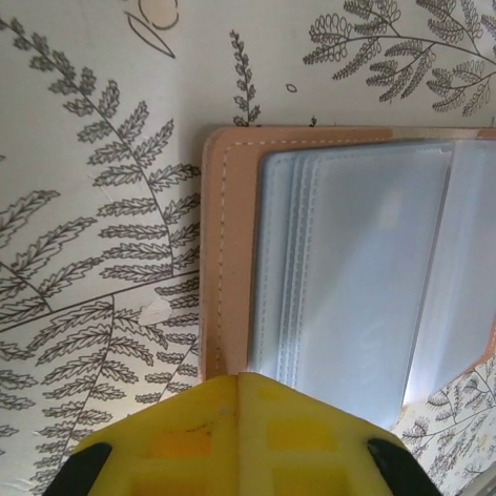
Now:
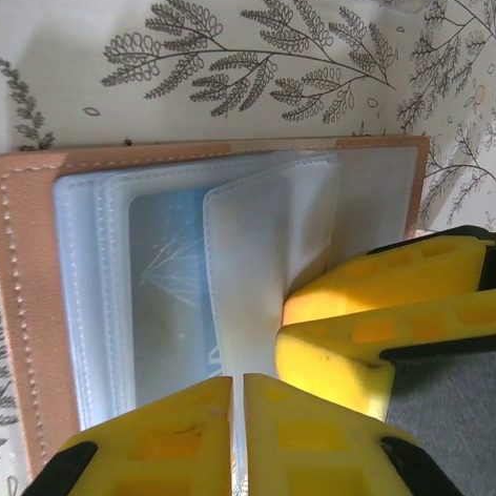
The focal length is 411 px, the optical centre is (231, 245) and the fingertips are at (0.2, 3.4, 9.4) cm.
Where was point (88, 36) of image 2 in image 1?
[300, 14]
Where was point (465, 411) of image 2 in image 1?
out of view
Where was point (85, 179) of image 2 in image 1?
[289, 156]
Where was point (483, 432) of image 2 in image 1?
out of view
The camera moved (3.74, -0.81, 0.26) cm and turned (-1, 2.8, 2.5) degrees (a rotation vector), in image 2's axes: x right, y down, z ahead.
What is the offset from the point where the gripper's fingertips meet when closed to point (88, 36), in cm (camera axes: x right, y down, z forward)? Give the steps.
Same point in image 1: (300, 14)
Lens distortion: small
Without the rotation = (300, 14) rotated by (1, -2.8, -2.5) degrees = (270, 4)
Shift in x = 270 - 88 = 182 px
Pixels from centre = 270 - 231 = 39 px
Depth = (focal length * move right - pixels from centre * move ahead) / shift = (411 * 3.74 - 39 * 0.26) / 182 = (1537.14 - 10.14) / 182 = 1527 / 182 = 8.4 cm
Right of the camera = (x - centre x) * depth / focal length = (88 - 231) * 8.4 / 411 = -2.9 cm
Down from the camera = (y - centre y) * depth / focal length = (36 - 245) * 8.4 / 411 = -4.3 cm
From the fingertips = (right, down, depth) - fingertips = (-2.9, -4.3, 8.4) - (0.2, 3.4, 9.4) = (-3.1, -7.7, -1.0) cm
Would closing now pinch that exact spot? no
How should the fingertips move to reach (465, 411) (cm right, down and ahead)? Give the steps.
Same point in image 1: out of view, so can't triangulate
Depth ≈ 8.4 cm
Right of the camera = (x - centre x) * depth / focal length = (465 - 231) * 8.4 / 411 = 4.8 cm
Down from the camera = (y - centre y) * depth / focal length = (411 - 245) * 8.4 / 411 = 3.4 cm
From the fingertips = (right, down, depth) - fingertips = (4.8, 3.4, 8.4) - (0.2, 3.4, 9.4) = (4.6, 0.0, -1.0) cm
Would closing now pinch that exact spot? maybe
